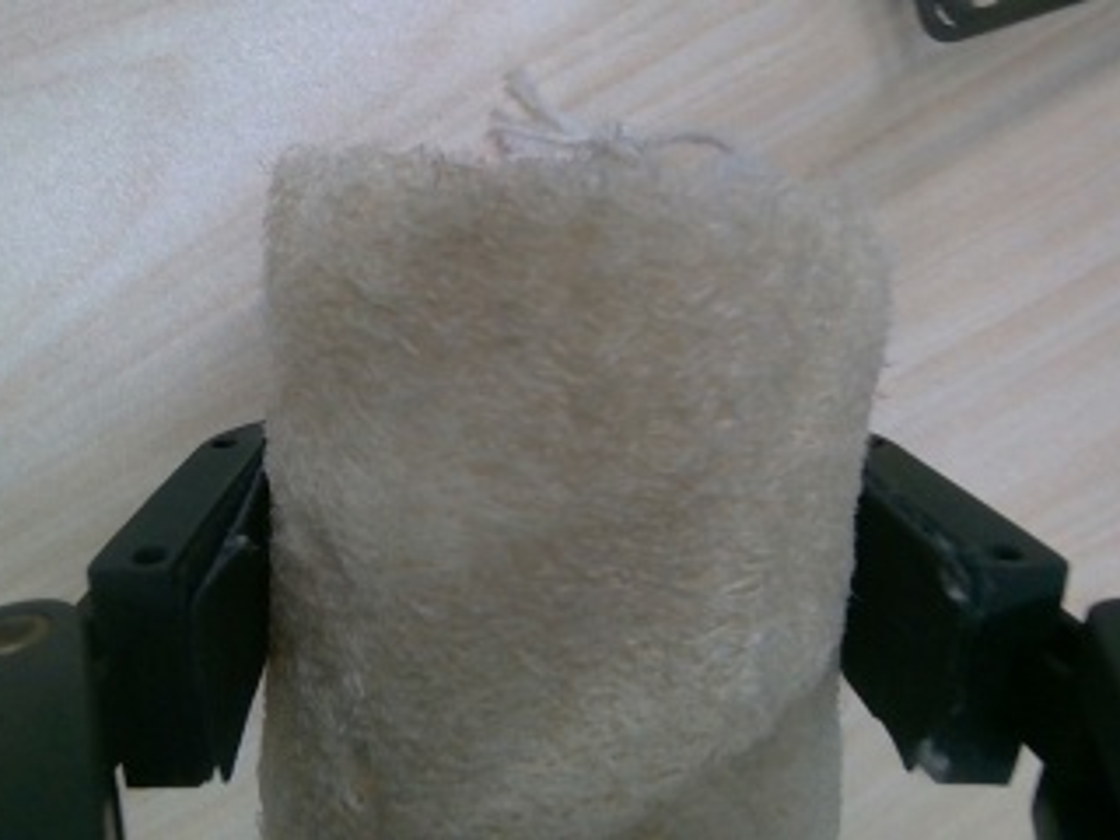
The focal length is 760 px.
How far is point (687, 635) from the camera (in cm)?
6.7
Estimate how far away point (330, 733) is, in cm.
7.3
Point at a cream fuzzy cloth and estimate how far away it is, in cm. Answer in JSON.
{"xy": [575, 323], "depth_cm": 6.4}
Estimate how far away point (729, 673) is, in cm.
6.8
